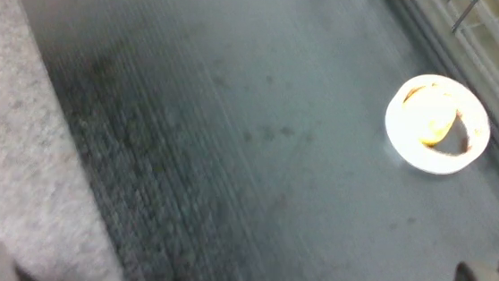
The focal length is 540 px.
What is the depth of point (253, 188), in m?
0.442
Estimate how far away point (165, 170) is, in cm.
43.1
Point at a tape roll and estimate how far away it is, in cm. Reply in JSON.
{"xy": [427, 159], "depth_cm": 48.2}
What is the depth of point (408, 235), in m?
0.456
